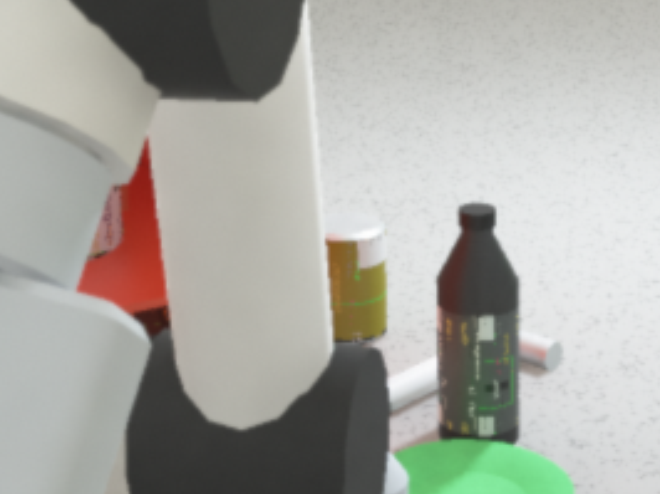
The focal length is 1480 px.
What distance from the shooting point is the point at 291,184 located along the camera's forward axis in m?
0.71

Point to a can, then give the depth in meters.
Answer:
[356, 276], 1.380 meters

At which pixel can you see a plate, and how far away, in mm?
(482,490), 1137 mm

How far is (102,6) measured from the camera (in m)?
0.38

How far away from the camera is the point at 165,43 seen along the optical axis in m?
0.39

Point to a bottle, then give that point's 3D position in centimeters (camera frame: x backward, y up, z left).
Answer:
(477, 333), at (-116.8, -6.6, -11.3)

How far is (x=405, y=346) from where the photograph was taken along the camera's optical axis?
4.605 ft
